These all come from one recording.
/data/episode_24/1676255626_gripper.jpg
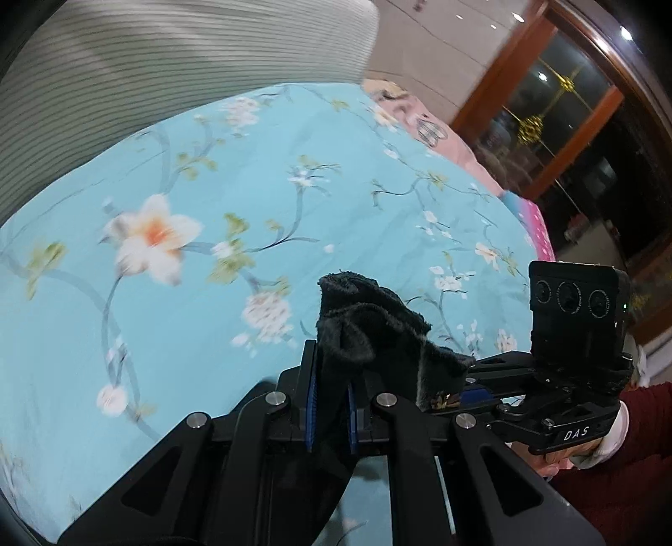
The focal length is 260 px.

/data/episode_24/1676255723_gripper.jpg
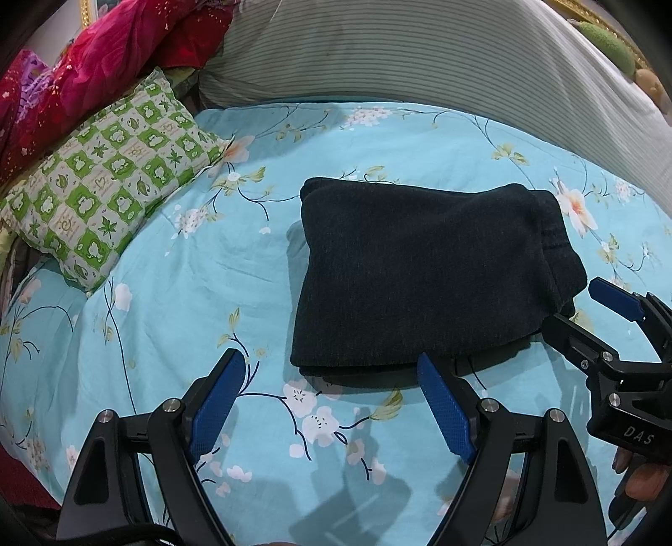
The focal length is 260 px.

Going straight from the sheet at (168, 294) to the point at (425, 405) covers 0.244 metres.
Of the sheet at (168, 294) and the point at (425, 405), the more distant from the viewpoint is the sheet at (168, 294).
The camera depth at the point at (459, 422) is 0.068 metres.
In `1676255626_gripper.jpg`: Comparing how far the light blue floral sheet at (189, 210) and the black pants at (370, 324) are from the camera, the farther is the light blue floral sheet.
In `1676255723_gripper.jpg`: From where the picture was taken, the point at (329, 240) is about 0.170 metres away.
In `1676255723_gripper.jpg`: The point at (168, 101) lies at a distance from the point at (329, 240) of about 0.395 metres.
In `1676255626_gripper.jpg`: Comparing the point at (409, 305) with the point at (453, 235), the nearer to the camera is the point at (409, 305).
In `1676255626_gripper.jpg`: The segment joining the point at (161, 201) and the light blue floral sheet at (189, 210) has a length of 0.038 metres.
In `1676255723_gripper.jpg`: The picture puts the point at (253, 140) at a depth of 0.358 metres.
